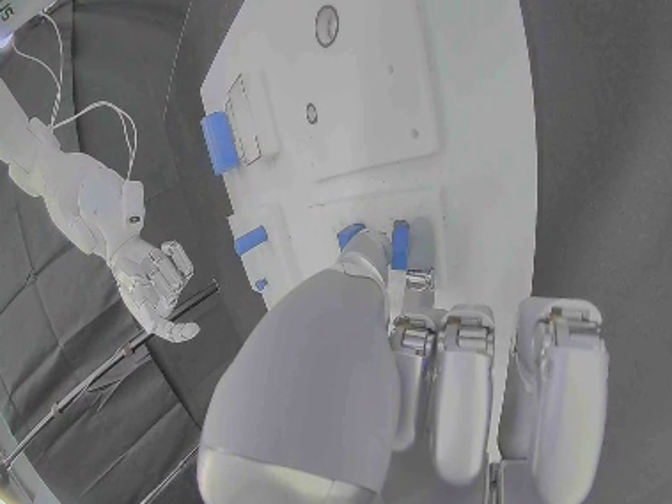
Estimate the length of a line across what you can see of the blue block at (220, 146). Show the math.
Physical size ≈ 6.0 cm
Endpoints: (212, 115), (227, 170)
Size in the image = √((227 − 212)² + (170 − 115)²) = 57 px
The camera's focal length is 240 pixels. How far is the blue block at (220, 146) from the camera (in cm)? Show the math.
Depth = focal length × physical size / size in the image = 240 × 6.0 / 57 = 25.3 cm
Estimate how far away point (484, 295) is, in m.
0.138
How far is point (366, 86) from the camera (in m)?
0.125
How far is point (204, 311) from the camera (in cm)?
103.4
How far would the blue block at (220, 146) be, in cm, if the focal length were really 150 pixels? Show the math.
Depth = focal length × physical size / size in the image = 150 × 6.0 / 57 = 15.8 cm
